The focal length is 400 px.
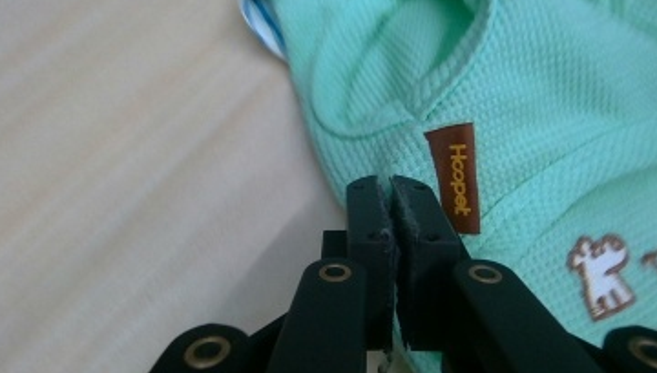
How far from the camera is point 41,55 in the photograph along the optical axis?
0.495ft

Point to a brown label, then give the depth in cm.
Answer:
[457, 180], 10.1 cm

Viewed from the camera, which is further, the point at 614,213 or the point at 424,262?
the point at 614,213

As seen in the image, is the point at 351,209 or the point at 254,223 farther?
the point at 254,223

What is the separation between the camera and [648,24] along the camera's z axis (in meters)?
0.138

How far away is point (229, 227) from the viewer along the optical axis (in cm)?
12.7

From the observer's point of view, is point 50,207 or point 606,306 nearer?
point 606,306

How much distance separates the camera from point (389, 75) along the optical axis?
12.1 centimetres

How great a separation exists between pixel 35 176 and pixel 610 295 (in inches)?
6.89

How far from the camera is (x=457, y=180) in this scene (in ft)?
0.332

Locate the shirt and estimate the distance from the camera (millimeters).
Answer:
[555,103], 118 millimeters

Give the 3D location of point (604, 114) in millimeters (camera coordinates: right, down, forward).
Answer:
(86, -22, 118)

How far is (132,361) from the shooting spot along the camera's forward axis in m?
0.116

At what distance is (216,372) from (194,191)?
8.5cm

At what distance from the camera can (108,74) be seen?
148 millimetres

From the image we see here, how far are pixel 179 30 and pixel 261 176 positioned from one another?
0.069 meters

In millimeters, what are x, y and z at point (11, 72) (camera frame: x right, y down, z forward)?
(-114, -41, 149)

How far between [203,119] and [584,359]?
12.8 centimetres

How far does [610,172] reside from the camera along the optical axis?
10.8 centimetres
